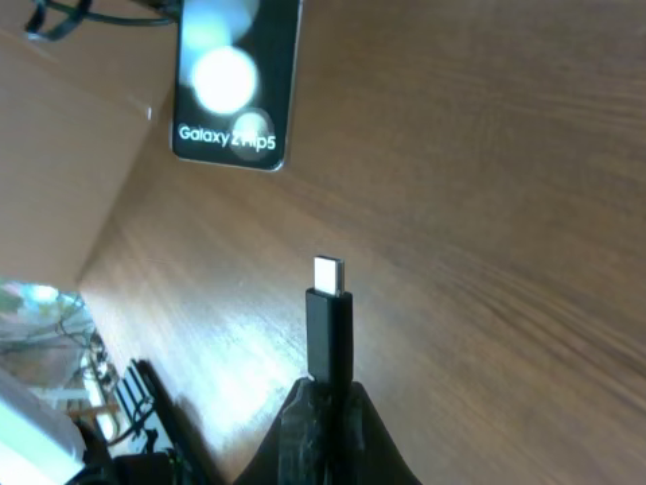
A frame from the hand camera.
Is the spot at pixel x=59, y=194 more in the foreground than the spot at pixel x=241, y=121? Write 1 for yes and 0 for no.
0
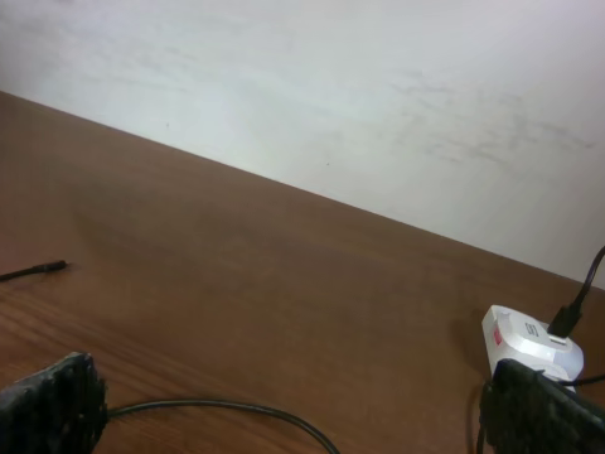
Is the spot at pixel x=117, y=328 more in the foreground than the spot at pixel x=395, y=157? Write 1 for yes and 0 for no.
1
